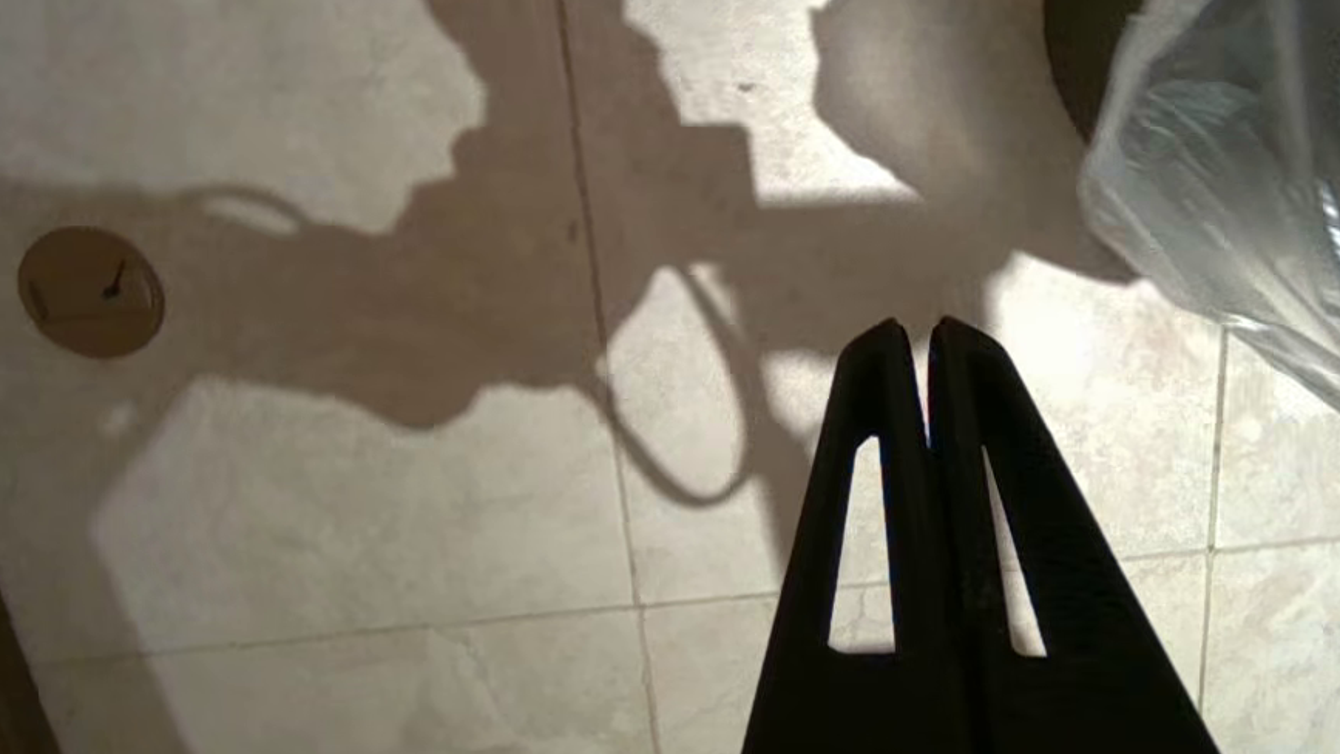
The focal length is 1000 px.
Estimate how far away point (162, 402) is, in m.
0.463
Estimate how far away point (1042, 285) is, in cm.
48.4
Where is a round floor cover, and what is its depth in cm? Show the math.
Pixel: (90, 291)
Opposite edges: (36, 325), (147, 258)
Size in pixels = √((147 − 36)² + (325 − 258)²) = 130 px
Physical size ≈ 6.0 cm
Depth = focal length × physical size ÷ size in pixels = 1000 × 6.0 ÷ 130 = 46.2 cm
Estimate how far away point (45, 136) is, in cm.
42.6
